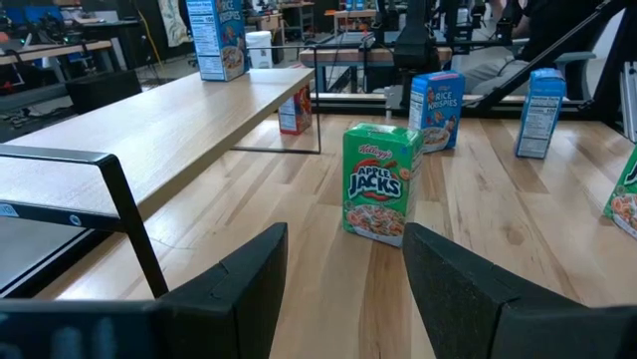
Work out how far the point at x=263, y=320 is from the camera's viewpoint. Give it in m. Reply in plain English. Its depth is about 0.076 m.
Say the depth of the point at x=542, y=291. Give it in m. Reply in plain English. Looks like 0.062 m.
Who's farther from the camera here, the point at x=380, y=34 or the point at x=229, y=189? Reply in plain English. Probably the point at x=380, y=34.
